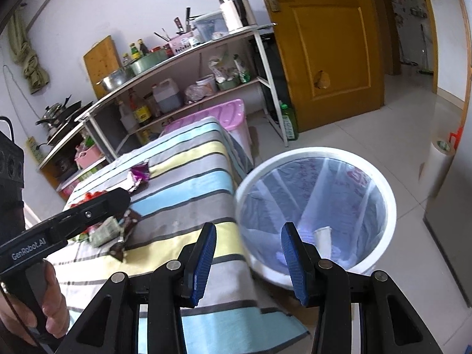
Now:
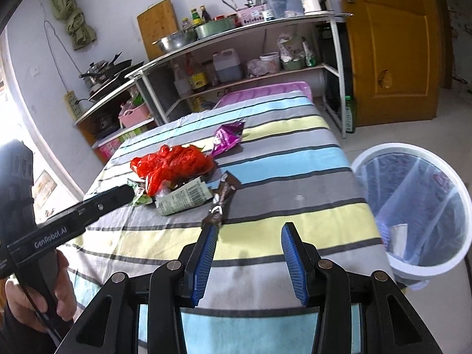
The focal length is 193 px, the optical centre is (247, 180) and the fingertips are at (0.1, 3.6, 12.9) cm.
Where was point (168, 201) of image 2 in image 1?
[96, 236]
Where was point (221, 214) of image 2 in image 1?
[122, 243]
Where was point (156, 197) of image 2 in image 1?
[89, 233]
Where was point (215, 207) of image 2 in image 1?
[119, 238]
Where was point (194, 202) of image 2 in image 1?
[111, 234]
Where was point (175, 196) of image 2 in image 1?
[100, 231]
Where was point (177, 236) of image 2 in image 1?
[103, 262]
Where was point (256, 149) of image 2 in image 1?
[157, 184]
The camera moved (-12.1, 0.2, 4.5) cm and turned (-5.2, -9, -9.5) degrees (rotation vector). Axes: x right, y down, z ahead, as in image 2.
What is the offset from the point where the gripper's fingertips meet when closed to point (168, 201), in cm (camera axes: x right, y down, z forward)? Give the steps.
In image 1: (96, 236)
Lens distortion: too large to triangulate
Depth by eye ≈ 24.5 cm
Right of the camera ≈ -10.7 cm
Down from the camera ≈ 2.9 cm
From the fingertips = (right, down, depth) − fingertips = (-10.7, 2.9, 24.5) − (0.1, 3.6, 12.9) = (-10.8, -0.7, 11.6) cm
Between the fingers? no
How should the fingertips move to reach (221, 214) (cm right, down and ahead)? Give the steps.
In image 1: (122, 243)
Lens distortion: too large to triangulate
Depth by eye ≈ 20.7 cm
Right of the camera = (x − centre x) × depth ÷ focal length = (221 − 247) × 20.7 ÷ 193 = -2.8 cm
Down from the camera = (y − centre y) × depth ÷ focal length = (214 − 180) × 20.7 ÷ 193 = 3.6 cm
From the fingertips = (right, down, depth) − fingertips = (-2.8, 3.6, 20.7) − (0.1, 3.6, 12.9) = (-2.9, 0.0, 7.8) cm
Between the fingers? no
